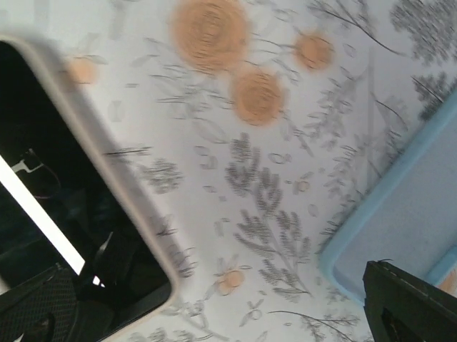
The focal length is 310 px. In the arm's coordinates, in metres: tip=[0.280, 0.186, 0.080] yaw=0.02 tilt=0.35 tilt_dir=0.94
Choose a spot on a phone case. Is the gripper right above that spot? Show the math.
Phone case: at (445, 189)
Where the gripper would land: (192, 213)
Gap right in the image ~ 0.162 m
Gap up in the image ~ 0.005 m
Image right, in the arm's axes = (cos(yaw), sin(yaw)) = (cos(0.02), sin(0.02)) = (1.000, 0.020)
Image up, in the arm's axes = (-sin(yaw), cos(yaw)) = (-0.020, 1.000)
Move = gap right * image right + gap up * image up = 0.162 * (1.000, 0.020) + 0.005 * (-0.020, 1.000) = (0.162, 0.008) m
Goal = tip + move = (0.280, 0.186) + (0.162, 0.008) = (0.442, 0.194) m
Length of the move = sqrt(0.162**2 + 0.008**2) = 0.162 m
Lined up (within 0.02 m)? 0.162 >= 0.02, so no
